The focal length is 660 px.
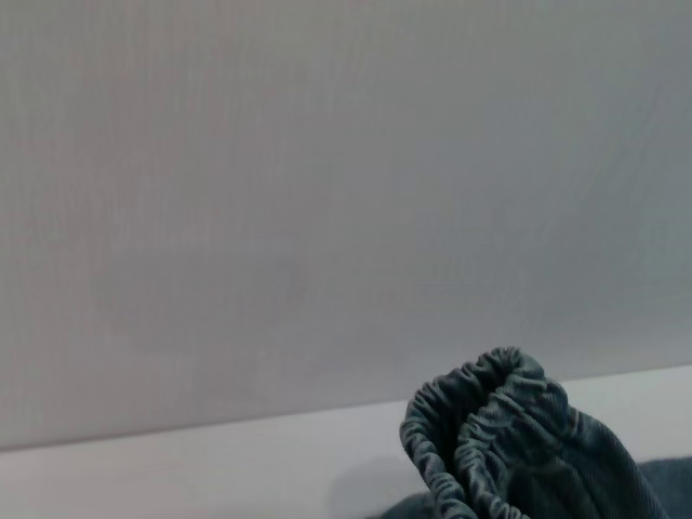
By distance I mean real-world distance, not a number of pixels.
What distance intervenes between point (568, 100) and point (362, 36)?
10.9 centimetres

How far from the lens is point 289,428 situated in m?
0.412

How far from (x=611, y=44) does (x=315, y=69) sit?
0.137 meters

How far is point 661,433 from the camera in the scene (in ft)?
1.455

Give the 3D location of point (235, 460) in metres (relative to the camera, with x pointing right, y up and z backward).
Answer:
(-0.061, -0.117, -0.390)

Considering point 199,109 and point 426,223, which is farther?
point 426,223

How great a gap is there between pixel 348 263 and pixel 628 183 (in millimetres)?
158

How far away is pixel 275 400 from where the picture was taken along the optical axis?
1.364 ft

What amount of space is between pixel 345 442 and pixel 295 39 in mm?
248

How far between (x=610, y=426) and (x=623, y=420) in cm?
1.2

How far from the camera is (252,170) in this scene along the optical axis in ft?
0.987

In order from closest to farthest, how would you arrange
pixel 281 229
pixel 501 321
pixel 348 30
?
pixel 348 30, pixel 281 229, pixel 501 321

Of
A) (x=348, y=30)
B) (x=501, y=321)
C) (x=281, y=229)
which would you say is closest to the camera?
(x=348, y=30)

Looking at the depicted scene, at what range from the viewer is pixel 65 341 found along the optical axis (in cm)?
34.4

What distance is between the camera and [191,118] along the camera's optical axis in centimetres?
27.8

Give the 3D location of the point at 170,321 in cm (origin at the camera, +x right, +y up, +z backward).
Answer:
(-8.9, -3.2, -35.1)

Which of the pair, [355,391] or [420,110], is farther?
[355,391]

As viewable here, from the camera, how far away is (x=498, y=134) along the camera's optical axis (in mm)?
319

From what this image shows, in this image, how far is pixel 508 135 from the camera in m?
0.321

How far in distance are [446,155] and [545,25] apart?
7.1 cm

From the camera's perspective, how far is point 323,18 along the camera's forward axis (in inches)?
10.39

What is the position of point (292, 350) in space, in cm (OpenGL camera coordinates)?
(-2.7, -5.2, -38.9)

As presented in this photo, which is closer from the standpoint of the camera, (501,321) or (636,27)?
(636,27)
